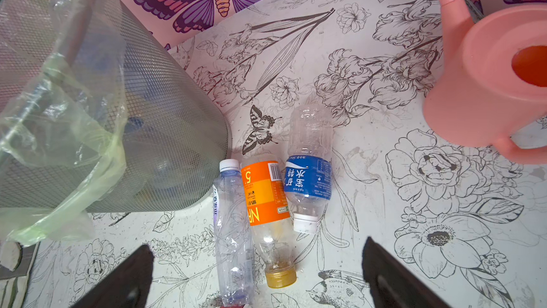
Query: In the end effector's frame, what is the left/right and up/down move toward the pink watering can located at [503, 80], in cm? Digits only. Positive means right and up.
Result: 21.5, 4.3
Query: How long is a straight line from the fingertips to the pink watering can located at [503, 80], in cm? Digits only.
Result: 25.4
